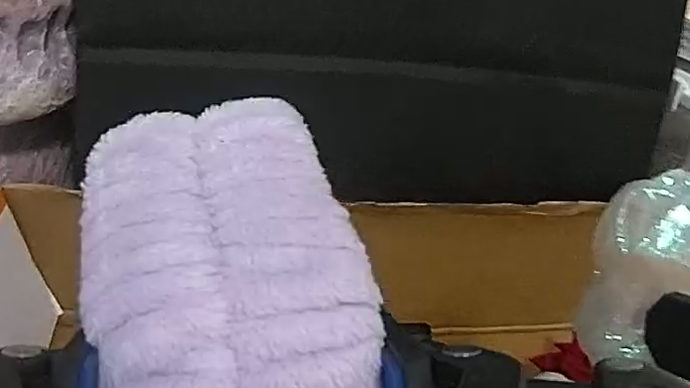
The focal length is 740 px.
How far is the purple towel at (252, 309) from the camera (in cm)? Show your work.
Physical span ≈ 5.2 cm
Opposite edges: (81, 328), (381, 296)
Span in the image = √((381 - 81)² + (328 - 296)²) = 302 px
Distance = focal length × physical span / span in the image = 740 × 5.2 / 302 = 12.7 cm
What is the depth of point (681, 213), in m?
0.151
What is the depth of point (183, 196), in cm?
13.7
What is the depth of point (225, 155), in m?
0.147
